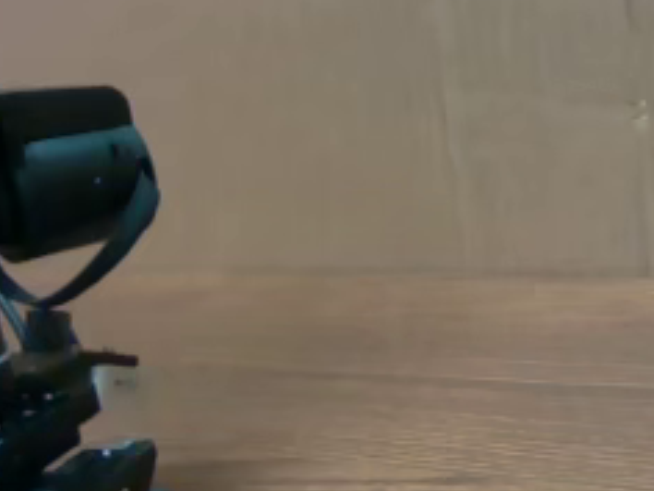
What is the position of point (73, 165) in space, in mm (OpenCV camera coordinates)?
(-97, -31, 392)

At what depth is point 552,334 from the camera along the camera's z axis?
0.566m

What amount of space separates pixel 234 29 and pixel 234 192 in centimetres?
13.5

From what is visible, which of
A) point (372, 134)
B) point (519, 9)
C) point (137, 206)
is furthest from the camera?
point (372, 134)

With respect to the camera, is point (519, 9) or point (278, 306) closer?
point (519, 9)

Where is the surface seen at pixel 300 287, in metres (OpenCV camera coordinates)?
(-0.018, 0.035, 0.752)

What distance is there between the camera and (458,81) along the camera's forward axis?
64.7cm

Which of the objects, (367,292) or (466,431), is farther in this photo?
(367,292)

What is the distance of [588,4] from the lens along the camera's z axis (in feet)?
1.893

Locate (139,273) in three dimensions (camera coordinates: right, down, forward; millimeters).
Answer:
(-163, 27, 873)

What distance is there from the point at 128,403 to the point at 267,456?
0.466 feet

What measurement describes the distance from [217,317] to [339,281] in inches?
3.84

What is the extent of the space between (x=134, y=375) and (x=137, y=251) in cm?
25.4

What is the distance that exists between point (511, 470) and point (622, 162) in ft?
0.851

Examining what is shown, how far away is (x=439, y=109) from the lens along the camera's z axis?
662mm

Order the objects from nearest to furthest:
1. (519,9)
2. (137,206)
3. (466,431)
1. (137,206)
2. (466,431)
3. (519,9)

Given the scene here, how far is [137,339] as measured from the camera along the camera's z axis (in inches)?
28.35

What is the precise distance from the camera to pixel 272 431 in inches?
21.16

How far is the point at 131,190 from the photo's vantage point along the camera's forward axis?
40.9cm

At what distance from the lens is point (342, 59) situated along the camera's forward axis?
692mm

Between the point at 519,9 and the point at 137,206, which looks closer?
the point at 137,206

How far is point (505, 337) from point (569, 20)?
0.214 metres

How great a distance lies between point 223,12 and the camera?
2.408 feet
